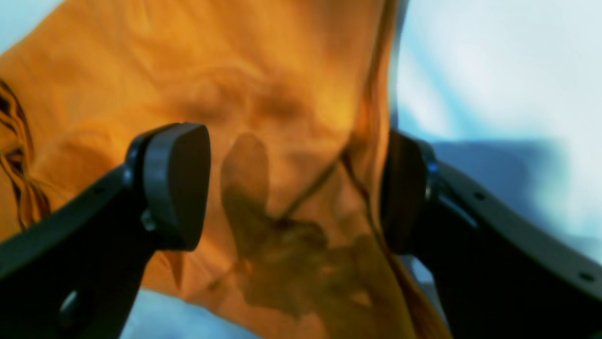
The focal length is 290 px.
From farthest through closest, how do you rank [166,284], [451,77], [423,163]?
[166,284], [451,77], [423,163]

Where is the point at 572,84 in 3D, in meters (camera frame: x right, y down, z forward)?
(0.080, -0.025, 0.088)

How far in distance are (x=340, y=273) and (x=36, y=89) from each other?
0.243 meters

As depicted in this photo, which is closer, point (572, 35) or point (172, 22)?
point (572, 35)

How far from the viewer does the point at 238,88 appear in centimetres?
10.7

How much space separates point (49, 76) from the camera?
0.189m

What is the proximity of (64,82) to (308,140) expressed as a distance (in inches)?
7.39

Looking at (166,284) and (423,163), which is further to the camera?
(166,284)

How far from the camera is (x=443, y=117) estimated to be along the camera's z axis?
0.340 ft

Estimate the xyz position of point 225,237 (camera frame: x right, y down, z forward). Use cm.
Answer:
(-3.3, 3.0, 12.5)

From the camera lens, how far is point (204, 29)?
0.409ft

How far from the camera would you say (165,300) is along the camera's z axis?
0.656ft

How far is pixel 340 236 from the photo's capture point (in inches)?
4.08

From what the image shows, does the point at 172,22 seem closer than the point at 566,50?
No

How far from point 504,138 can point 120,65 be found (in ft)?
0.571

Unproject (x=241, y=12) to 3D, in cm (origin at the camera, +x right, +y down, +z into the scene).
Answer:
(-2.1, -5.6, 10.2)

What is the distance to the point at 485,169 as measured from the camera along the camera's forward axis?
0.102m

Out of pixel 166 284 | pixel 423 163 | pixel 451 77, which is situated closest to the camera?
pixel 423 163

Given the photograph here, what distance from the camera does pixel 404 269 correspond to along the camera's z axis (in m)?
0.099

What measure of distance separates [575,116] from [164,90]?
0.477 ft

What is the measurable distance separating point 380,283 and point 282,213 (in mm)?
43

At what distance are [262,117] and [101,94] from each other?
117 millimetres

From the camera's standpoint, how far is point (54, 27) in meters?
0.173
